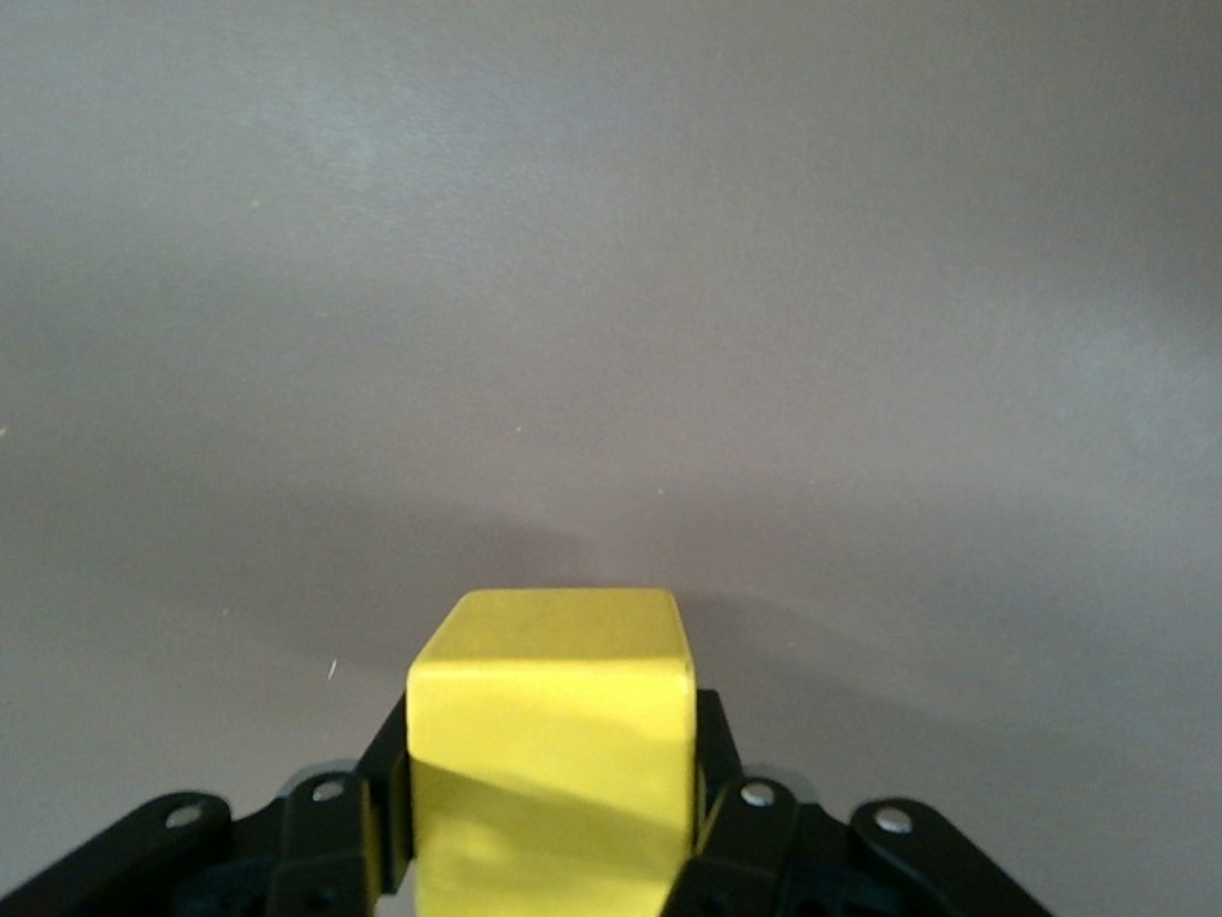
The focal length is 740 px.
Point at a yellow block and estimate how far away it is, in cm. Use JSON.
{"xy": [548, 696], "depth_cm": 13.0}
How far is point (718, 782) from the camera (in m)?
0.121
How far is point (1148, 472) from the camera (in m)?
0.204
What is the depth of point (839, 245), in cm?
20.2
